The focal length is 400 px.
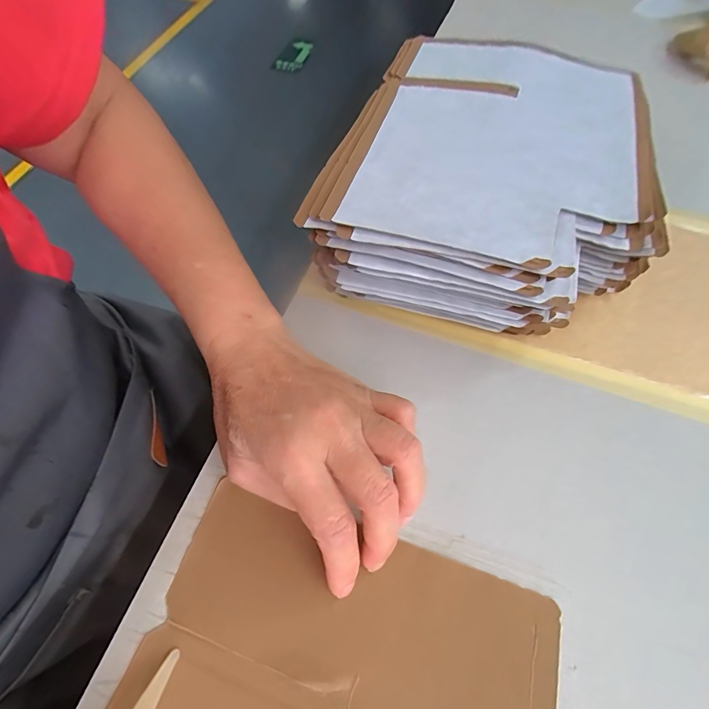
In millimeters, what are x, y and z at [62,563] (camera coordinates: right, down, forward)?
(-181, 129, 250)

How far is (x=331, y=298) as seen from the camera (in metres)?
0.301

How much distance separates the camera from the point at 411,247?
243mm

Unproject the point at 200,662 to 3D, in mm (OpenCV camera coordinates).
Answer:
(-76, 151, 198)

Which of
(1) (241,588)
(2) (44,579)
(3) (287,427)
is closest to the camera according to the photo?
(3) (287,427)

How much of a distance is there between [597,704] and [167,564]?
0.730 feet

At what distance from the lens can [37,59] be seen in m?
0.203

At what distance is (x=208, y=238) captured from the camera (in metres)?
0.258

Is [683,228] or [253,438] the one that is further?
[683,228]

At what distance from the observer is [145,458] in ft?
0.990

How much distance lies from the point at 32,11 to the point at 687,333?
0.418 metres

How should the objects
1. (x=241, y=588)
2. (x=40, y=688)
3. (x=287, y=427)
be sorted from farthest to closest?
(x=40, y=688)
(x=241, y=588)
(x=287, y=427)

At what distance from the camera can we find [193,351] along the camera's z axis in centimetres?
39.2

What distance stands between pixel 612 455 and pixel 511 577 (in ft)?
0.310

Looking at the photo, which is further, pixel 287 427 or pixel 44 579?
pixel 44 579

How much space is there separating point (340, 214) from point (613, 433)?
0.706 feet

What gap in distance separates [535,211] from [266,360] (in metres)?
0.190

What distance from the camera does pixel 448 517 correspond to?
0.228 meters

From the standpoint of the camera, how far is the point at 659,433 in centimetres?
24.5

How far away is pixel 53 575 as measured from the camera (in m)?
0.247

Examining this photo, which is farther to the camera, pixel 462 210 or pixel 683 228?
pixel 683 228

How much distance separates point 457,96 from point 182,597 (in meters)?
0.379

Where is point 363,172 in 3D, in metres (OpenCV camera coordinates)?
(0.006, -0.124, 0.275)
